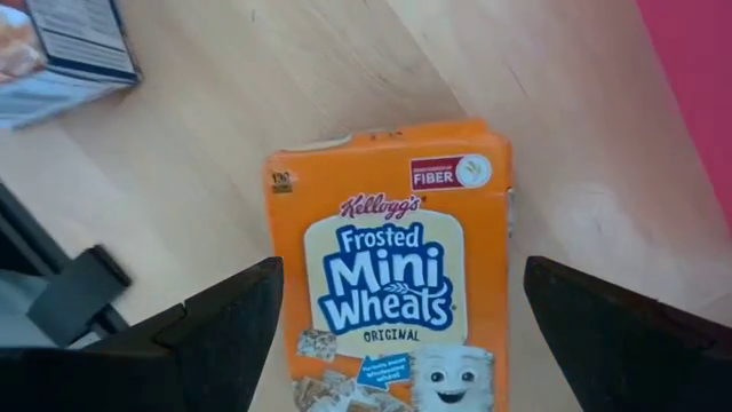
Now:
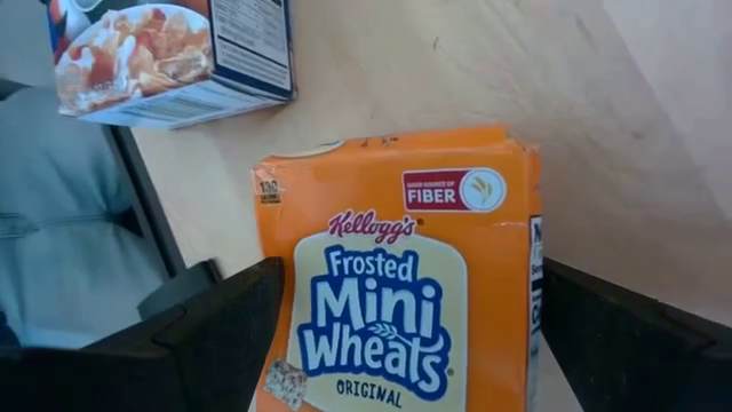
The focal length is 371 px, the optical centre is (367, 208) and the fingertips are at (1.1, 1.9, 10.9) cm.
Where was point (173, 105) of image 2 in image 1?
[11, 101]
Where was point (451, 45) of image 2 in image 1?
[267, 17]
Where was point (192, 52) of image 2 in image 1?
[18, 46]
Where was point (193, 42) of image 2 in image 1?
[17, 37]
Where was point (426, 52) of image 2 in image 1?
[248, 25]
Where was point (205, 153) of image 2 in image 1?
[61, 148]
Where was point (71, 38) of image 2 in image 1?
out of view
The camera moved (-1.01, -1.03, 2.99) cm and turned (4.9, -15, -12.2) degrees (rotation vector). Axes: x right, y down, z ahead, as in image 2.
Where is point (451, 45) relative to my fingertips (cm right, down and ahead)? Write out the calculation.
Same point in image 1: (267, 17)
Lens distortion: small
With the camera's turn undone = (267, 17) rotated by (-4.9, 15, 12.2) degrees = (404, 53)
Parallax in x = 404 - 451 = -47 px
Pixels from centre = 404 - 367 = 37 px
Depth = (focal length · move right - pixels from centre · move ahead) / parallax = (371 · (-1.01) - 37 · 2.99) / (-47) = (-374.71 - 110.63) / (-47) = -485.34 / (-47) = 10.3 cm
Right of the camera = (x - centre x) · depth / focal length = (451 - 367) · 10.3 / 371 = 2.3 cm
Down from the camera = (y - centre y) · depth / focal length = (45 - 208) · 10.3 / 371 = -4.5 cm
From the fingertips = (right, down, depth) - fingertips = (2.3, -4.5, 10.3) - (1.1, 1.9, 10.9) = (1.2, -6.4, -0.6) cm
Between the fingers? no
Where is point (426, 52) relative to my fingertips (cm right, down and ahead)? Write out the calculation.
Same point in image 1: (248, 25)
Lens distortion: small
With the camera's turn undone = (248, 25) rotated by (-4.9, 15, 12.2) degrees = (385, 59)
Parallax in x = 385 - 426 = -41 px
Pixels from centre = 385 - 367 = 18 px
Depth = (focal length · move right - pixels from centre · move ahead) / parallax = (371 · (-1.01) - 18 · 2.99) / (-41) = (-374.71 - 53.82) / (-41) = -428.53 / (-41) = 10.5 cm
Right of the camera = (x - centre x) · depth / focal length = (426 - 367) · 10.5 / 371 = 1.7 cm
Down from the camera = (y - centre y) · depth / focal length = (52 - 208) · 10.5 / 371 = -4.4 cm
From the fingertips = (right, down, depth) - fingertips = (1.7, -4.4, 10.5) - (1.1, 1.9, 10.9) = (0.6, -6.3, -0.4) cm
Between the fingers? no
